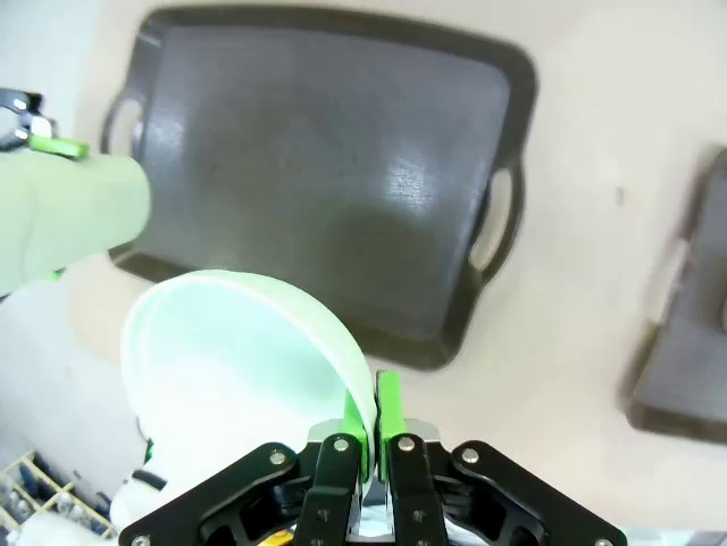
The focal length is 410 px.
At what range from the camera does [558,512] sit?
0.077 m

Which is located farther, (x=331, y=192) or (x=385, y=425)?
(x=331, y=192)

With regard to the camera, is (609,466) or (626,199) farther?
(609,466)

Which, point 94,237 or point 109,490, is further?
point 109,490

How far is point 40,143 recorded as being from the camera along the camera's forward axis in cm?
18.8

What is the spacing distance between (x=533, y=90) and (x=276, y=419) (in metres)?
0.287

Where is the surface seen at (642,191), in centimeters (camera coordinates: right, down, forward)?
(24.2, -7.8, 29.6)

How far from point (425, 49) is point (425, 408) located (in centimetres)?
33.2

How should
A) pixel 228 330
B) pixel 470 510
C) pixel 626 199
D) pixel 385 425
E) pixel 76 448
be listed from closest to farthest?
1. pixel 470 510
2. pixel 385 425
3. pixel 228 330
4. pixel 626 199
5. pixel 76 448

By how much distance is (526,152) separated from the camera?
313 mm

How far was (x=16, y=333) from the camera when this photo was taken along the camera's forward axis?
1879 millimetres

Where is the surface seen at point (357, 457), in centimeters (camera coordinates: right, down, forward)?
(-0.2, 4.7, 10.3)

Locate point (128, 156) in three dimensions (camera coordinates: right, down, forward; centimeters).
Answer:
(-26.0, -13.8, 39.0)

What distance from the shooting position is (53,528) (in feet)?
1.114

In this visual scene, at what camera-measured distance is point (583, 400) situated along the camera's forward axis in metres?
0.357

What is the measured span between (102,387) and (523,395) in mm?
2060

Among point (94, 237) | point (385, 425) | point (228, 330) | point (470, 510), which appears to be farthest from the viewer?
point (94, 237)

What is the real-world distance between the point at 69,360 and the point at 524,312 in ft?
7.396

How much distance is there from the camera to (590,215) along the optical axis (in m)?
0.314

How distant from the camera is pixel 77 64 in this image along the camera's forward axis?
0.380m

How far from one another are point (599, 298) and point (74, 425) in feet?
8.728

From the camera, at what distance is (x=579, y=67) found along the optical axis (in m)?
0.281

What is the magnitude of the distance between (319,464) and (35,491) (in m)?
3.537
